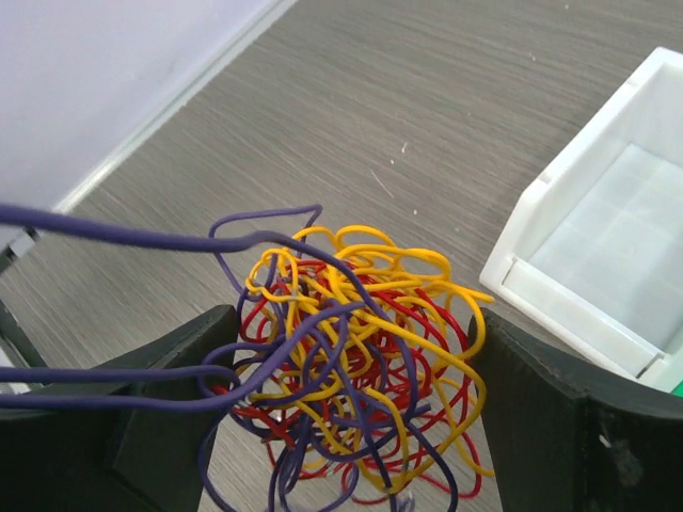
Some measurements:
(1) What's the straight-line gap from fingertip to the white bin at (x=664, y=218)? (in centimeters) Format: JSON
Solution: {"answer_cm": 28.0}
